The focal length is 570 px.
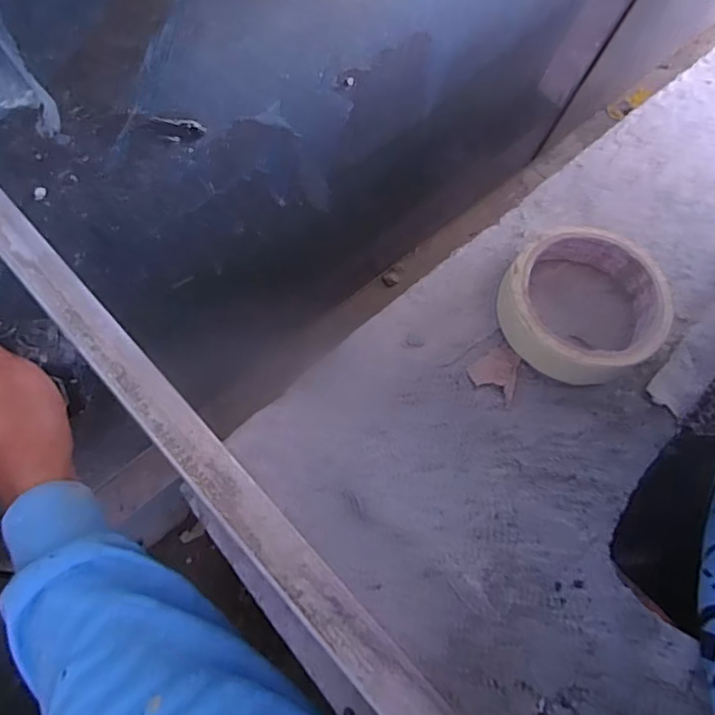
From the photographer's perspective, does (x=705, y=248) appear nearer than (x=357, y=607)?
No

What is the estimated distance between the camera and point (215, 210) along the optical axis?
56.8 cm

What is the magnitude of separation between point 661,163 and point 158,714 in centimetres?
44.5

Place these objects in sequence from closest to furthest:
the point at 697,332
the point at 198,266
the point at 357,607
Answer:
the point at 357,607, the point at 697,332, the point at 198,266

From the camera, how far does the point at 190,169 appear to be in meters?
0.481

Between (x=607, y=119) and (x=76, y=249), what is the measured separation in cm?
150.8

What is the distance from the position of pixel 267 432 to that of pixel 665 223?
297 millimetres

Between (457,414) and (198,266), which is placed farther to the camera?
(198,266)

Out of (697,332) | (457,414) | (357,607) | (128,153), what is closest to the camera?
(357,607)

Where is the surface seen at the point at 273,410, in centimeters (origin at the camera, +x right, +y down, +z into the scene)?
(-4.7, 2.7, 31.2)

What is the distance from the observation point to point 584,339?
346 millimetres

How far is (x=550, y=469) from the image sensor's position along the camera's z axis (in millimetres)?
321

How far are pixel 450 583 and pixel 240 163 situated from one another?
1.355 feet

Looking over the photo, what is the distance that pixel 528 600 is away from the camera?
0.296 meters

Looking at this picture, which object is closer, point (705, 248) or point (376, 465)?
point (376, 465)

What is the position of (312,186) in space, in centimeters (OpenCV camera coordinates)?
(-5.6, -21.2, 67.9)

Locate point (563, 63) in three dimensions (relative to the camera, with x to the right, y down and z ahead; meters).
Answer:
(0.645, -0.936, 1.773)

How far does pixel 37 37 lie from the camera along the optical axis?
0.286 metres

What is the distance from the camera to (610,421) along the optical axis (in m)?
0.332

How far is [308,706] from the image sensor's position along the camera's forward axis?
0.287 metres

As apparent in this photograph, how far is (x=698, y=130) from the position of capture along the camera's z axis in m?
0.429

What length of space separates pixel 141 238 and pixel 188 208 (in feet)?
0.175

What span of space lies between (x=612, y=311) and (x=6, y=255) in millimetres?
358
